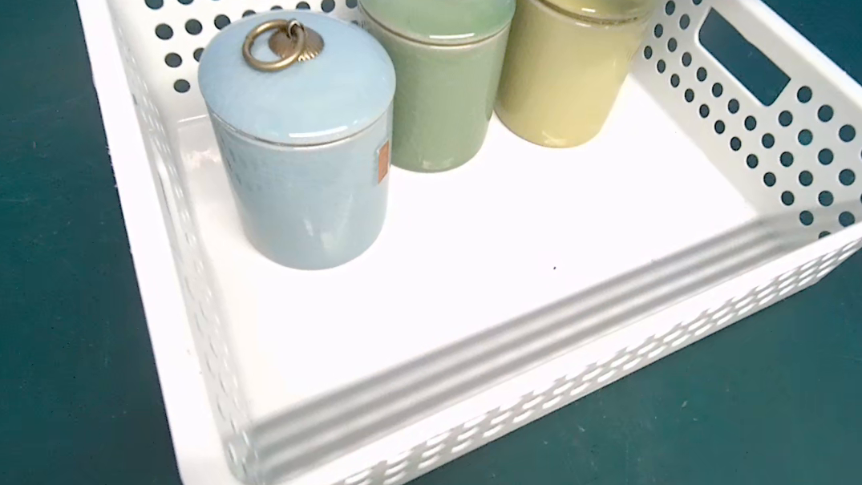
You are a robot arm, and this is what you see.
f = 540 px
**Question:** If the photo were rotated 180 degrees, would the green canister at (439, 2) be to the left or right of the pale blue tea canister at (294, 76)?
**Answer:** left

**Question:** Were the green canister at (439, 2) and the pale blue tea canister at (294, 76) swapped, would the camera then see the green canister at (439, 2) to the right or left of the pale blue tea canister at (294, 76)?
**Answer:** left

